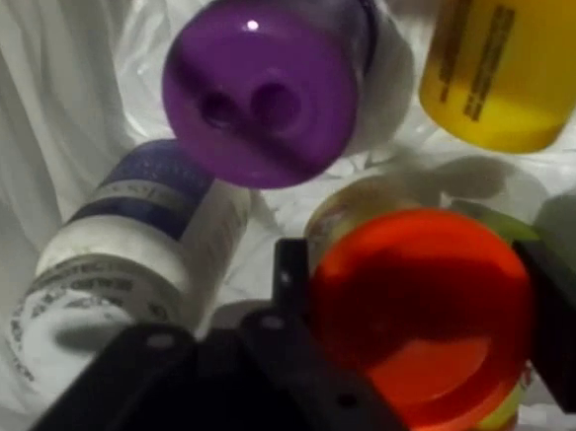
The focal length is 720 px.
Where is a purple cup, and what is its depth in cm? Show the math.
Location: (272, 77)
Edges: (210, 2), (349, 144)
Apparent span = √((349 − 210)² + (144 − 2)²) = 199 px
Actual span ≈ 4.4 cm
Distance from the camera = focal length × actual span / apparent span = 720 × 4.4 / 199 = 15.9 cm
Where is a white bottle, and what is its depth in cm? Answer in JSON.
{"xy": [130, 248], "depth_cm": 17.8}
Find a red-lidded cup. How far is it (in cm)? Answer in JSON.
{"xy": [426, 328], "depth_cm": 15.3}
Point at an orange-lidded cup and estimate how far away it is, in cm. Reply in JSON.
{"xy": [534, 11], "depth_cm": 14.8}
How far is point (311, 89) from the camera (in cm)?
15.6
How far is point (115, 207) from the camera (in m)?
0.19
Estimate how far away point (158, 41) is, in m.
0.22
